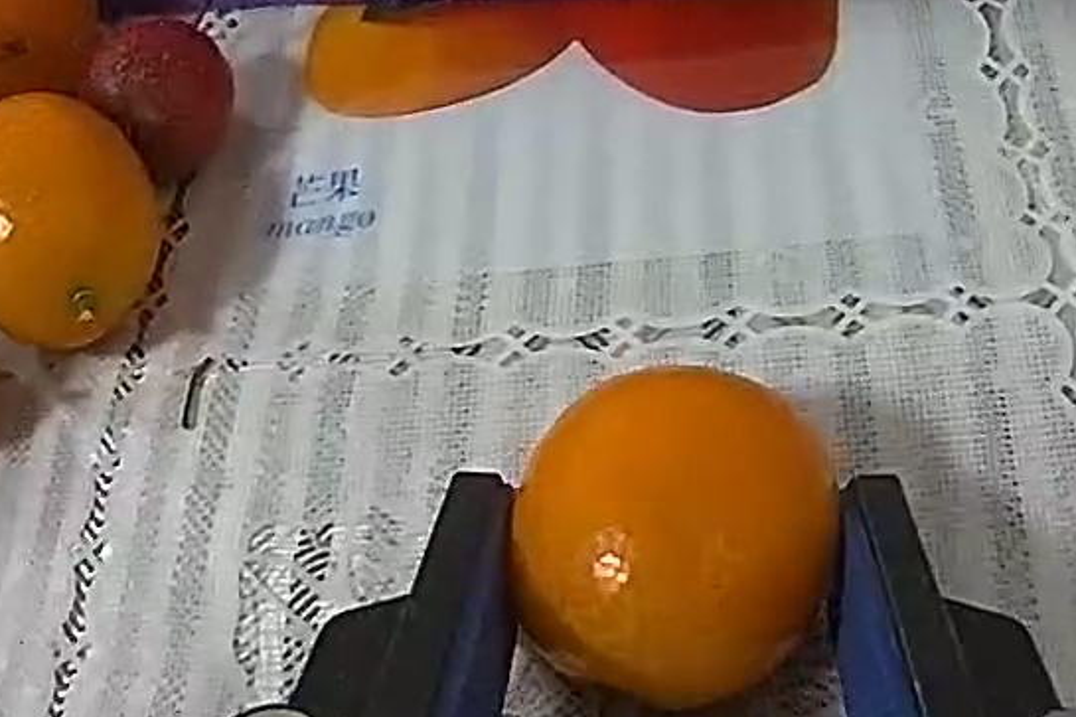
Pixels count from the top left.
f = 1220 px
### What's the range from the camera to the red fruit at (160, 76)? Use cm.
Looks like 16.4 cm.

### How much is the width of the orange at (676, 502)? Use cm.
Around 2.9 cm across.

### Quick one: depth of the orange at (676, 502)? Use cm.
10.2 cm, roughly.

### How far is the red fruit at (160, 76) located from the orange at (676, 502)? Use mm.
roughly 106 mm

